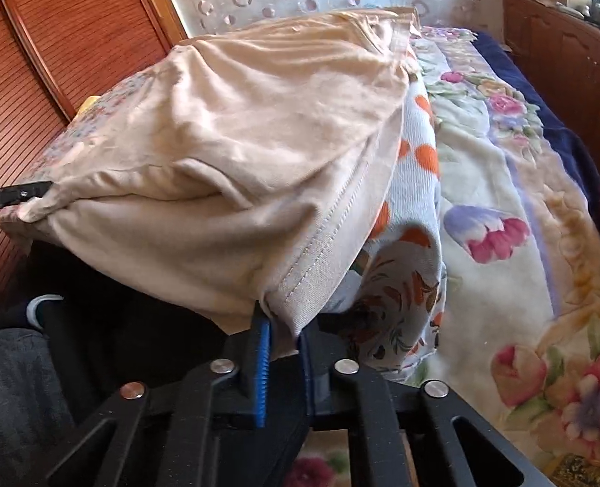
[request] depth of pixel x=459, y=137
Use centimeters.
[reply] 52.9 cm
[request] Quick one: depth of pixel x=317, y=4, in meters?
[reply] 1.592 m
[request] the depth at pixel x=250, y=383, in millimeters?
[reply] 73 mm
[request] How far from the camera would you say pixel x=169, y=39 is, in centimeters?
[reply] 116.6 cm
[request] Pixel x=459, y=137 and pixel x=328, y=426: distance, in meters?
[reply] 0.630 m
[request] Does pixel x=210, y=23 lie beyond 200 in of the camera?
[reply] nope
